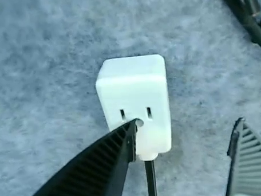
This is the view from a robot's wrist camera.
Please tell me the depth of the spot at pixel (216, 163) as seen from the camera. About 19 cm.
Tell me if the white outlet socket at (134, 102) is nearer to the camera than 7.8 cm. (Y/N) N.
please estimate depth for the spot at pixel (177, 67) About 14 cm.
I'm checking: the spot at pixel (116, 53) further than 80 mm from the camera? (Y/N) Y.
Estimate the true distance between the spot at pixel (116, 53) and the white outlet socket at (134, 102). About 3 cm.
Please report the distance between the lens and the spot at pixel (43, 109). About 16 cm.
